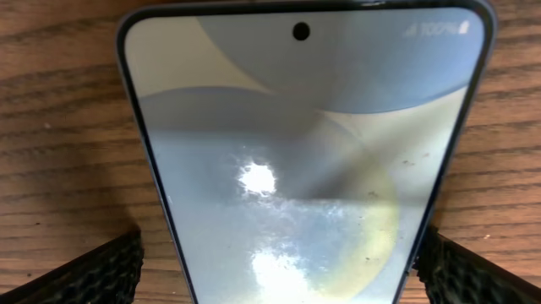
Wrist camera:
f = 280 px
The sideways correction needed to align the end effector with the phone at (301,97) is 8 mm right.
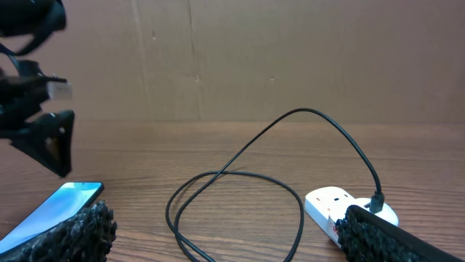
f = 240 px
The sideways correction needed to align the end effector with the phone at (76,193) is 255 mm left.
